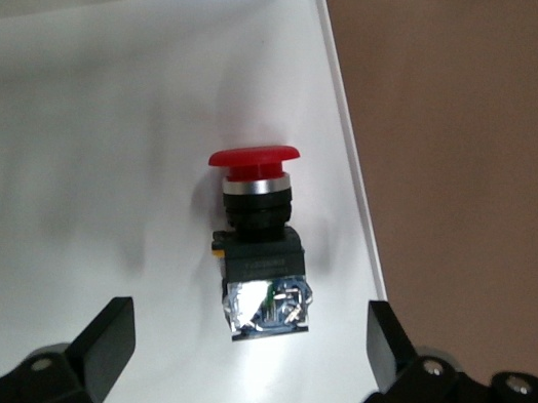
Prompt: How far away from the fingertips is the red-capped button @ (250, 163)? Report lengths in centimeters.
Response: 6.1cm.

